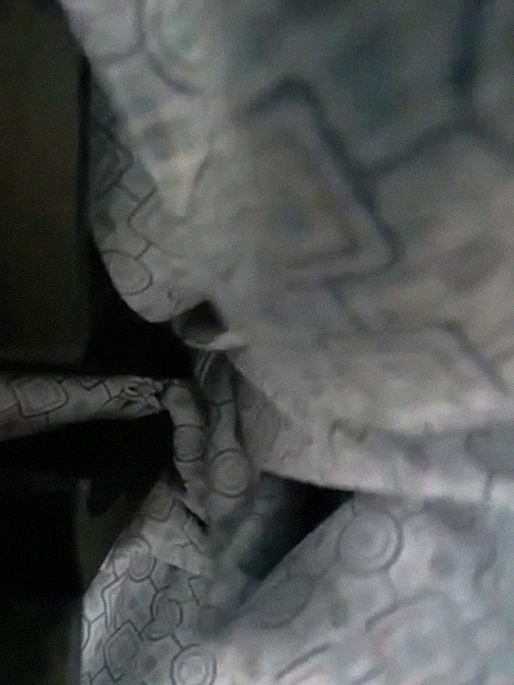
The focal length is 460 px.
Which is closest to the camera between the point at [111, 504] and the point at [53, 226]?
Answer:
Should be the point at [53, 226].
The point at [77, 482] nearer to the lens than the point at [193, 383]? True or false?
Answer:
True
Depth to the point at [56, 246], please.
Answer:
Maybe 3.6 cm.
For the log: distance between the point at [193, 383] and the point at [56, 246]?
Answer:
~6.0 cm
